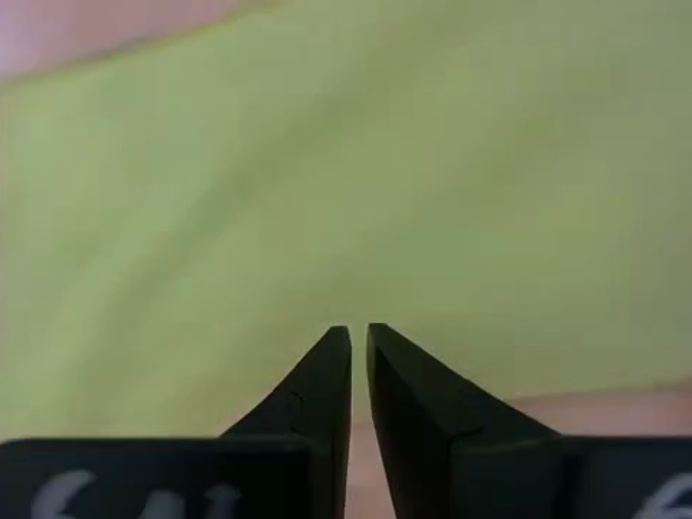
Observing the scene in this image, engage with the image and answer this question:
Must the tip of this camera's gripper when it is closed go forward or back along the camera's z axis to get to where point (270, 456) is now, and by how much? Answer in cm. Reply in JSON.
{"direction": "back", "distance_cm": 7.6}

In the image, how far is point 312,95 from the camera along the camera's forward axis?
0.502 ft

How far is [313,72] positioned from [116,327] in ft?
0.382

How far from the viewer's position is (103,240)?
0.172m

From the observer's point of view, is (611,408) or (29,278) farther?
(29,278)

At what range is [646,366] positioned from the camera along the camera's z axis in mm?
119

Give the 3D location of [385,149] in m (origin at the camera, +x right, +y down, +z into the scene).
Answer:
(0.012, -0.034, 0.145)

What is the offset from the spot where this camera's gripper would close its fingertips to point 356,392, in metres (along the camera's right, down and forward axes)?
(0.001, 0.018, 0.025)

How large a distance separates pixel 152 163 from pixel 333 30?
3.16 inches

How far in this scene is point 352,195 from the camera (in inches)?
5.72

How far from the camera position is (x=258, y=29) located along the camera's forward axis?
0.162 metres

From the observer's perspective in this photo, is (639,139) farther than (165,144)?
No

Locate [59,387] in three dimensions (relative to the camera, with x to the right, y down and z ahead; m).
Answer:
(-0.113, 0.051, 0.175)

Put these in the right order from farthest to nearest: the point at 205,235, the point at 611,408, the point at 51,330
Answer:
1. the point at 51,330
2. the point at 205,235
3. the point at 611,408

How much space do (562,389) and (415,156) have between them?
75 mm

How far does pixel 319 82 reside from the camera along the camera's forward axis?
153mm

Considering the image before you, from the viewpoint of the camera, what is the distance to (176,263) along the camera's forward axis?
16.1cm

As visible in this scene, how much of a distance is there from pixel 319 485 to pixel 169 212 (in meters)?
0.144

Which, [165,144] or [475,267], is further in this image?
[165,144]

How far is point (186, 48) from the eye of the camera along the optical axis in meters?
0.171

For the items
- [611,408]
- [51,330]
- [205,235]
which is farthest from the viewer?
[51,330]

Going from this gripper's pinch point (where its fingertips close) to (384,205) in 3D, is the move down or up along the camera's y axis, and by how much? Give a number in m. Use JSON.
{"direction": "up", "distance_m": 0.036}

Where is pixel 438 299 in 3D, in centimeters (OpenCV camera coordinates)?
(2.6, 1.1, 13.5)

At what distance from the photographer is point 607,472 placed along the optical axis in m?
0.036

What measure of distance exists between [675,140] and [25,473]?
148mm

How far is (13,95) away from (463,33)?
0.633 ft

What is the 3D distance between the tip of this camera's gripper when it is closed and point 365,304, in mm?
31
